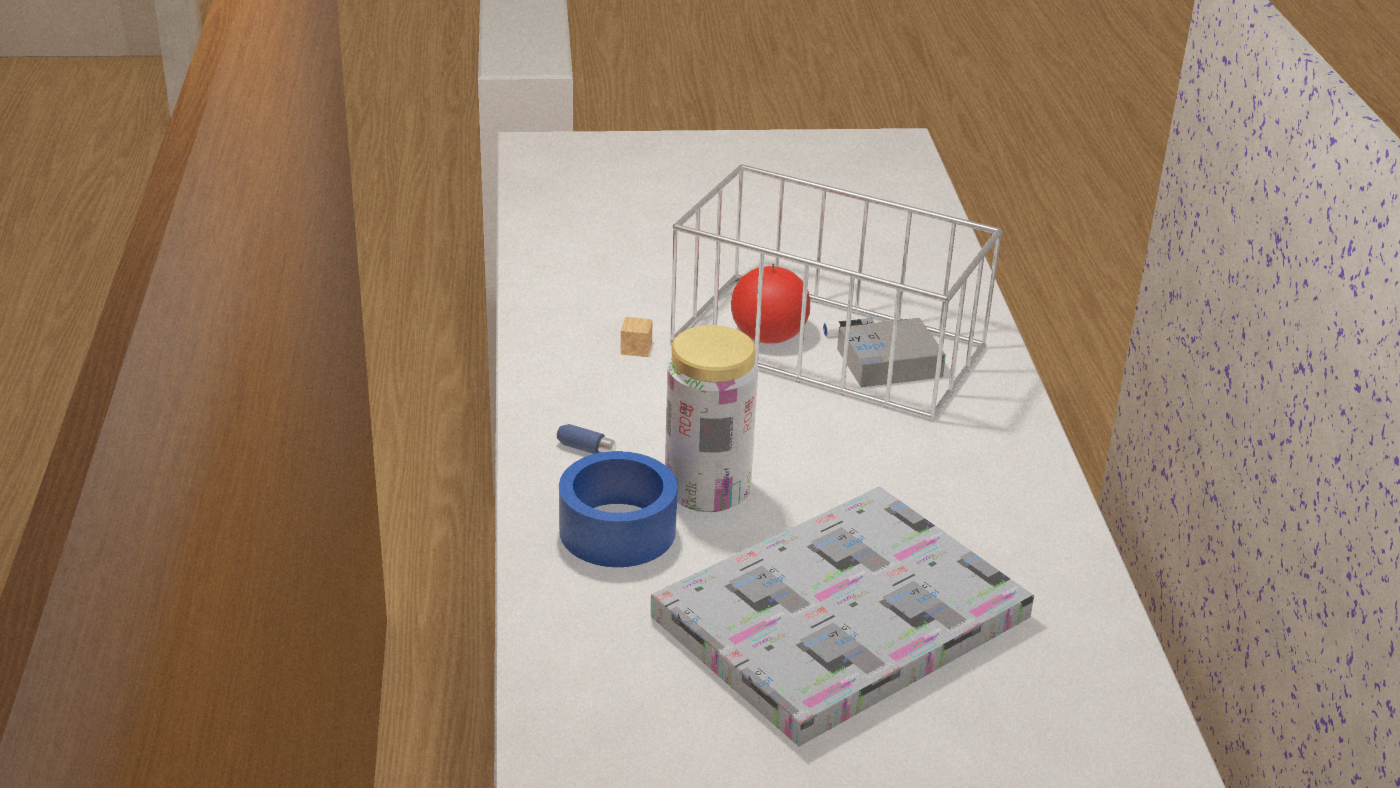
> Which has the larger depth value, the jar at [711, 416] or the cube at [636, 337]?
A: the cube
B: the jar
A
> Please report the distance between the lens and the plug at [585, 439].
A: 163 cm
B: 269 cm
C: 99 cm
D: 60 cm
A
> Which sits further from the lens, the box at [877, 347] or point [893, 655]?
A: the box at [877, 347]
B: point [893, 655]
A
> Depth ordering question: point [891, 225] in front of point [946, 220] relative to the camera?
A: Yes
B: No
B
